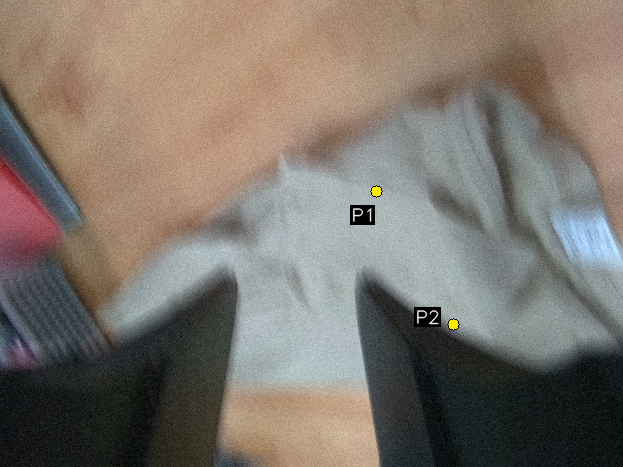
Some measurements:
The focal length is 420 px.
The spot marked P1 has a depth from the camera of 0.282 meters.
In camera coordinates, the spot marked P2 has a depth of 0.311 meters.
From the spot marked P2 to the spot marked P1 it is 0.117 meters.
